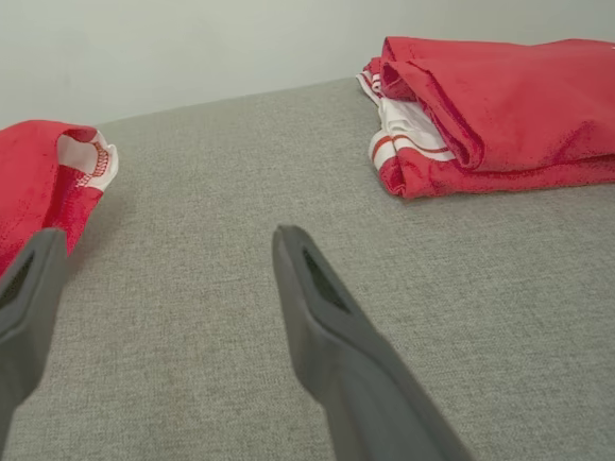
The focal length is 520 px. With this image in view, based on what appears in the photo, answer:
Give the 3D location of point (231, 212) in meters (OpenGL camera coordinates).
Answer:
(-0.042, 0.010, -0.284)

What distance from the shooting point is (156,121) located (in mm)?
417

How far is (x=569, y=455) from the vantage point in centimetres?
18.3

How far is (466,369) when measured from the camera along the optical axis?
206 mm

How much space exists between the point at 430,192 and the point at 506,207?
0.035 m

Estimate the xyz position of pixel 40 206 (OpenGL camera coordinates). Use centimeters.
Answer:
(-12.9, 1.2, -23.3)

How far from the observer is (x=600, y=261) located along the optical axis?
249 millimetres

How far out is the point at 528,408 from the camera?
0.639ft

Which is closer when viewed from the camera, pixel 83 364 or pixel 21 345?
pixel 21 345

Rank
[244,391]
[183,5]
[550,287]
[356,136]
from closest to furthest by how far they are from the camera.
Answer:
[244,391]
[550,287]
[356,136]
[183,5]

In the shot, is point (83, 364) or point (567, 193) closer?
point (83, 364)

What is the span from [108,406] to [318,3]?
518 millimetres

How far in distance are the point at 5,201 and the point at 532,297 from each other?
0.239 meters

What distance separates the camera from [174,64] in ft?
1.924

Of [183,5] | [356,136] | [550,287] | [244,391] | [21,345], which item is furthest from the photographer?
[183,5]

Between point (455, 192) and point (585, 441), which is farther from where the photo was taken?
point (455, 192)

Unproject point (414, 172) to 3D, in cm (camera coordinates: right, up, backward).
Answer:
(5.1, 2.9, -28.0)

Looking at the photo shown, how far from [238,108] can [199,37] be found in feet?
0.686

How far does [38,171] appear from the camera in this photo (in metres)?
0.239

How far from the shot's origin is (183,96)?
60.7 cm

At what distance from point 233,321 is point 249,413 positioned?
0.044 m

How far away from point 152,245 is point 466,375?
0.505ft

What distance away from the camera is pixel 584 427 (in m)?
0.190
